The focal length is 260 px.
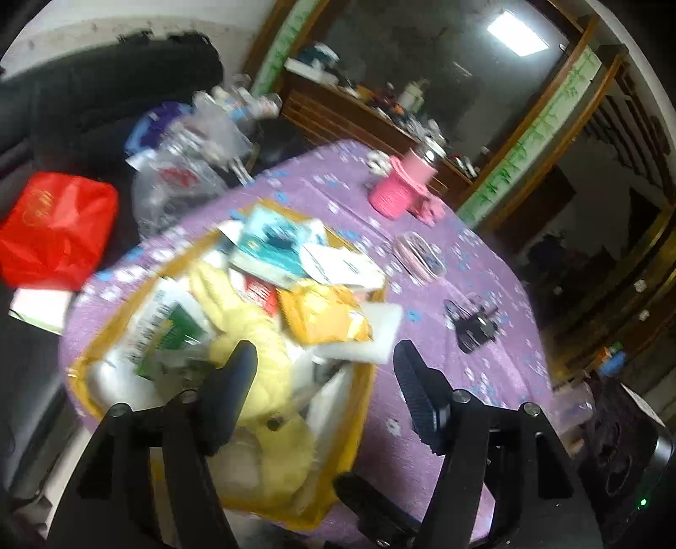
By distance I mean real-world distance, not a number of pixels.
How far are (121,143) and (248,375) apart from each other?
3.402 feet

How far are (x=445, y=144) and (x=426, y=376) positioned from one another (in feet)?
4.913

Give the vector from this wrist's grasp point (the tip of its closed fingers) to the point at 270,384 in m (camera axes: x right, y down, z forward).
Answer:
(-0.031, 0.025, 0.005)

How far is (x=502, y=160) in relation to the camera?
3.436 ft

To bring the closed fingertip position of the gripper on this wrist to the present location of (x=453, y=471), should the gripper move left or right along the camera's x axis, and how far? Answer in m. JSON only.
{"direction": "right", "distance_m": 0.031}

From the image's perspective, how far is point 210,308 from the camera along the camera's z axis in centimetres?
17.3

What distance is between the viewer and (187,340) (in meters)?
0.162

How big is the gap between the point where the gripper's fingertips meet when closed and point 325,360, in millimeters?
107

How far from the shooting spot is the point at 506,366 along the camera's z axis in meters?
0.418

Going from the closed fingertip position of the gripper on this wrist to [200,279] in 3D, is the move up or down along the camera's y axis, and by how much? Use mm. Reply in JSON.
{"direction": "up", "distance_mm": 33}

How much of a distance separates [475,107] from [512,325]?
1.235 metres

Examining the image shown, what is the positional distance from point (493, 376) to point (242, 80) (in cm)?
146.3

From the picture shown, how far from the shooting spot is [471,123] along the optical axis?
1.114 m

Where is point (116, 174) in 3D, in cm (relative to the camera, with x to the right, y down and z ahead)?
(-71.1, -35.1, 62.8)

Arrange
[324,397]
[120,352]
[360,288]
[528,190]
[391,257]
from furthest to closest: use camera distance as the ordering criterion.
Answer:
[528,190], [391,257], [360,288], [324,397], [120,352]

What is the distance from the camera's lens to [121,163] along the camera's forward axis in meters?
0.661

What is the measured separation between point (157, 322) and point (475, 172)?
4.928 ft

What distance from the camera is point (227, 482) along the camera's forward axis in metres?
0.134

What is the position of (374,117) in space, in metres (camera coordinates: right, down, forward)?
(0.247, -0.796, 1.113)

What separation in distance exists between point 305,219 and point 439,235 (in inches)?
17.23

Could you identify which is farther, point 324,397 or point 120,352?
point 324,397

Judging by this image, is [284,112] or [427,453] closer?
[427,453]

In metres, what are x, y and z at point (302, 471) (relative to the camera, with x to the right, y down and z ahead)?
(-0.016, 0.135, 0.146)

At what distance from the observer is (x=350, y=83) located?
1184 millimetres

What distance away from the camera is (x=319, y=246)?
26.8 cm

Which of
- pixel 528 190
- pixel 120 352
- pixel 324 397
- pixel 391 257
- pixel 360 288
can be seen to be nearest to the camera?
pixel 120 352

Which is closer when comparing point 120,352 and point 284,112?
point 120,352
